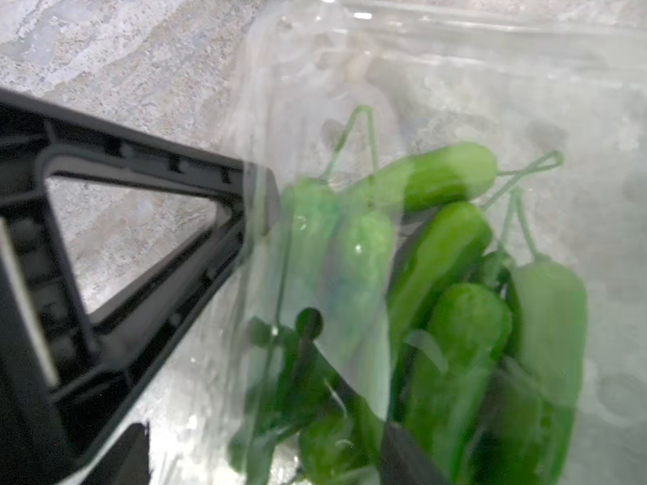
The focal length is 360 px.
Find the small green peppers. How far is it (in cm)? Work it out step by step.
Pixel: (448, 338)
Edges: (410, 371), (486, 391)
Size in pixels = √((486 - 410)² + (391 - 371)²) = 79 px
True size ≈ 2.4 cm
Depth = focal length · true size / size in pixels = 360 · 2.4 / 79 = 10.9 cm
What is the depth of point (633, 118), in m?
0.154
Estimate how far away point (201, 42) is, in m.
0.176
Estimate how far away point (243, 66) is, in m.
0.173
